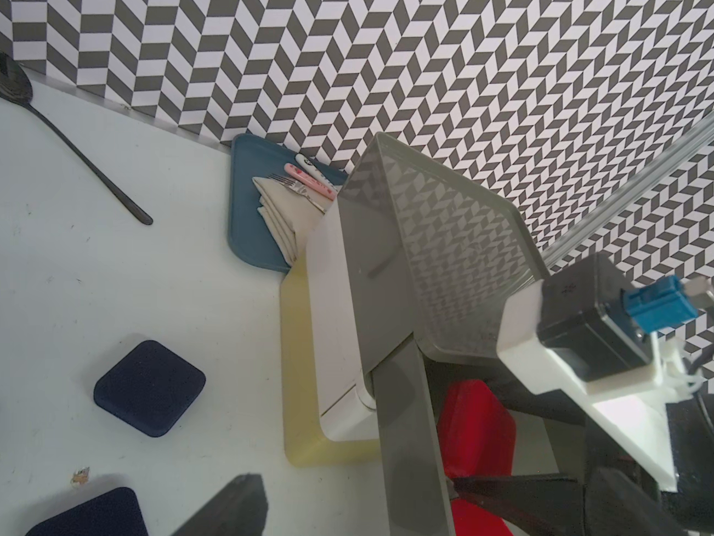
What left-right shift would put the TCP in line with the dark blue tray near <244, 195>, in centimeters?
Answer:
20.4 left
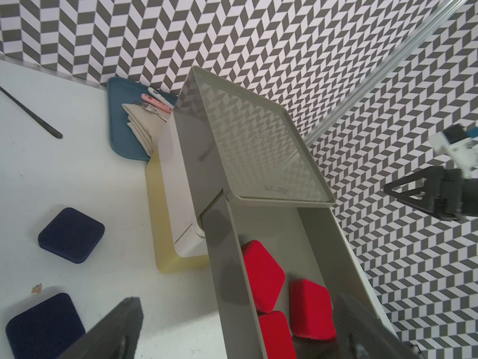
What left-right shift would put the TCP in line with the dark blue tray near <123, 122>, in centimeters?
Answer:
20.8 left
